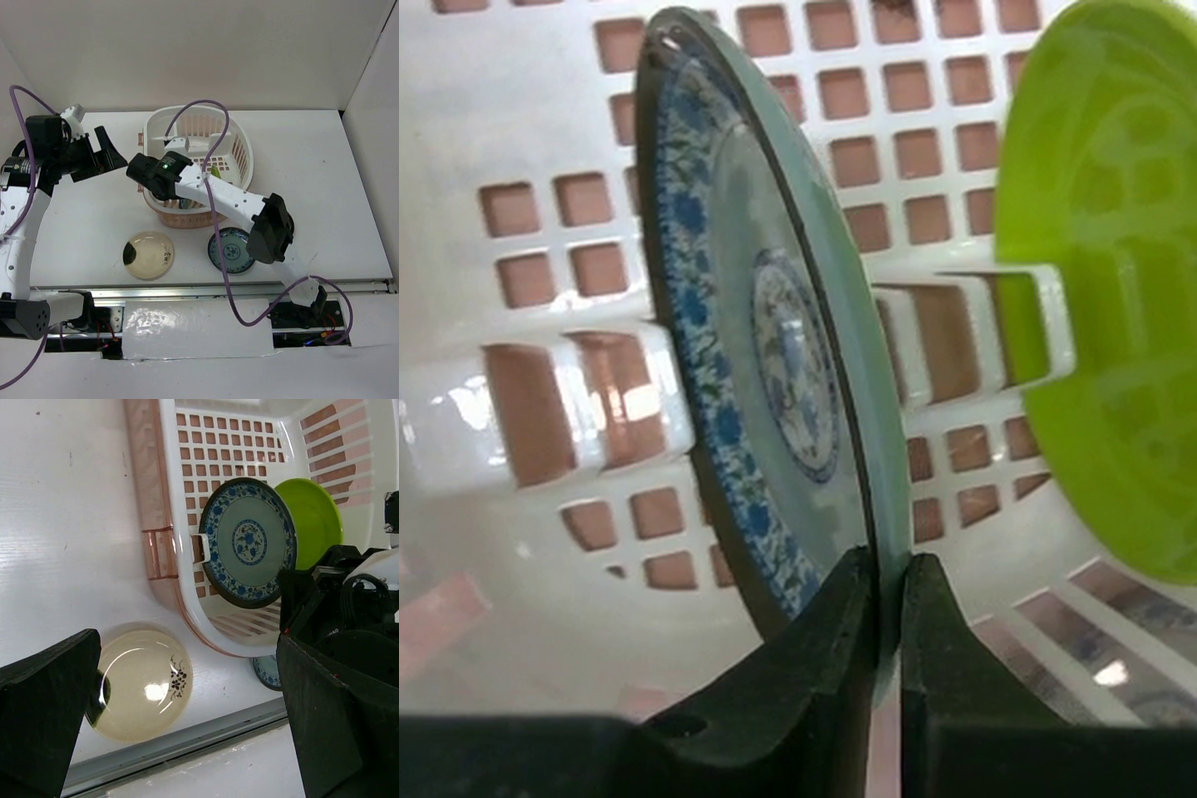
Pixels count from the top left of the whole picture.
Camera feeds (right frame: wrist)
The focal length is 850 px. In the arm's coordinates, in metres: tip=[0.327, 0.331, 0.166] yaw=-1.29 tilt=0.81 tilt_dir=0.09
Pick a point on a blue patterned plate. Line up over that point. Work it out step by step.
Blue patterned plate: at (735, 365)
Spot straight below the gripper: (827, 486)
Error right in the picture ~ -0.028 m
Error up in the picture ~ 0.038 m
Picture right, in the arm's axes = (cos(yaw), sin(yaw)) = (cos(-1.29), sin(-1.29)) = (0.277, -0.961)
Picture up, in the arm's axes = (-sin(yaw), cos(yaw)) = (0.961, 0.277)
Move = error right * picture right + error up * picture up = -0.028 * (0.277, -0.961) + 0.038 * (0.961, 0.277) = (0.029, 0.037) m
Goal = tip + move = (0.327, 0.331) + (0.029, 0.037) = (0.356, 0.368) m
Distance to move = sqrt(0.029**2 + 0.037**2) = 0.047 m
Already lined up (within 0.02 m)? 0.047 >= 0.02, so no
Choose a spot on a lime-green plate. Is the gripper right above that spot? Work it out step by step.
Lime-green plate: at (1152, 280)
Spot straight below the gripper: (827, 486)
Error right in the picture ~ 0.079 m
Error up in the picture ~ 0.062 m
Picture right, in the arm's axes = (cos(yaw), sin(yaw)) = (cos(-1.29), sin(-1.29)) = (0.277, -0.961)
Picture up, in the arm's axes = (-sin(yaw), cos(yaw)) = (0.961, 0.277)
Move = error right * picture right + error up * picture up = 0.079 * (0.277, -0.961) + 0.062 * (0.961, 0.277) = (0.081, -0.059) m
Goal = tip + move = (0.327, 0.331) + (0.081, -0.059) = (0.408, 0.272) m
Distance to move = sqrt(0.081**2 + (-0.059)**2) = 0.100 m
Lined up (within 0.02 m)? 0.100 >= 0.02, so no
